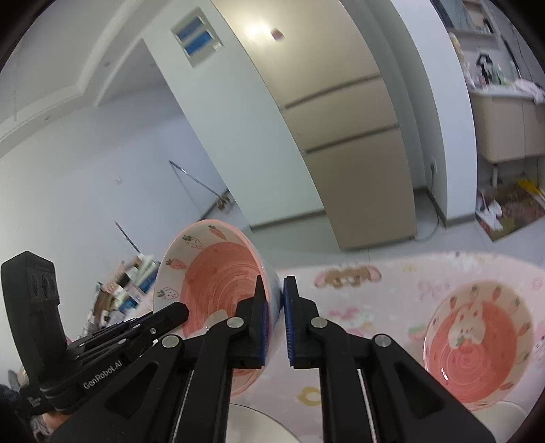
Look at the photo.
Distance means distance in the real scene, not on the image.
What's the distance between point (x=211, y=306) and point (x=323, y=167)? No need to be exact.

38 in.

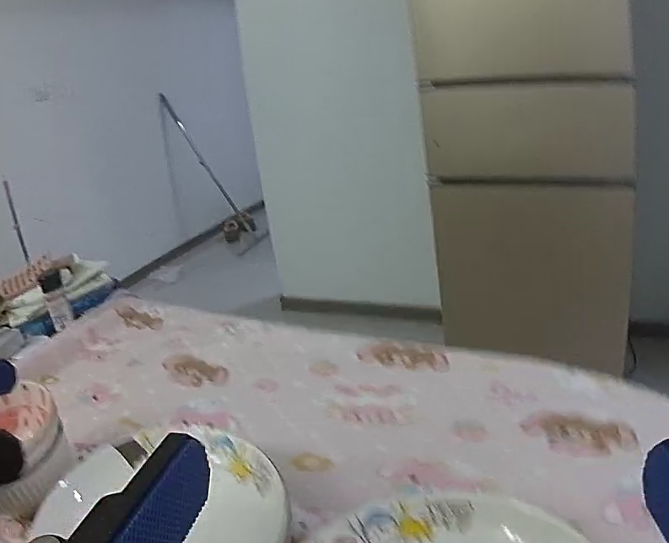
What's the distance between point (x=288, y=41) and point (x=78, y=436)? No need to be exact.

69 in.

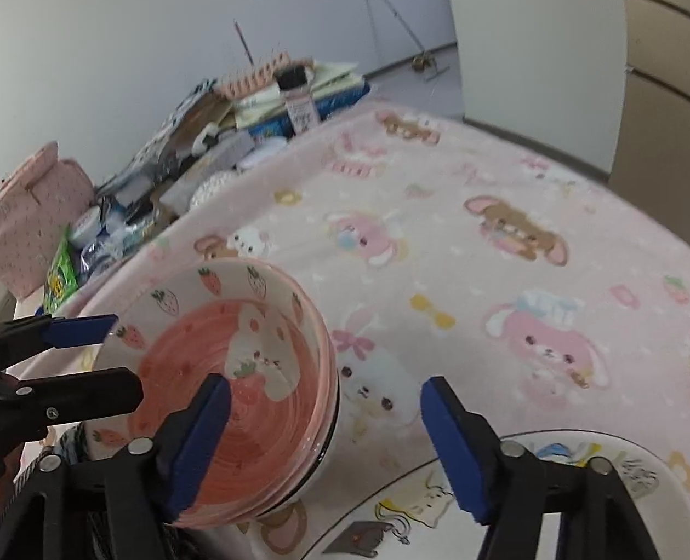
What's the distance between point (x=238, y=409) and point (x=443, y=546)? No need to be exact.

5 in.

